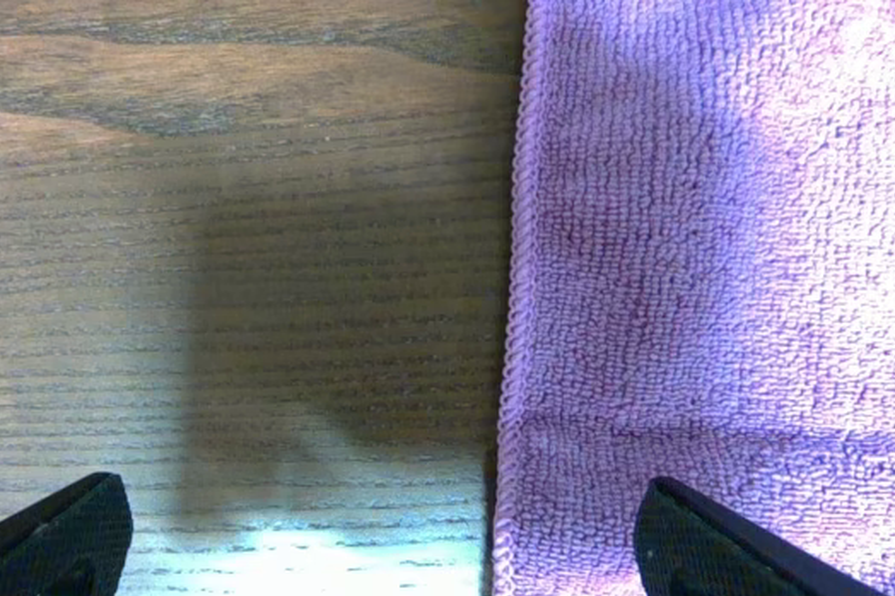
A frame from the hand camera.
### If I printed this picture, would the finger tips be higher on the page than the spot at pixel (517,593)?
yes

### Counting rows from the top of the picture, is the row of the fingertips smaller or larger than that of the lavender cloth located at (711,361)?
larger

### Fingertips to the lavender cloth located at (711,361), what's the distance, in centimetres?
7.6 cm

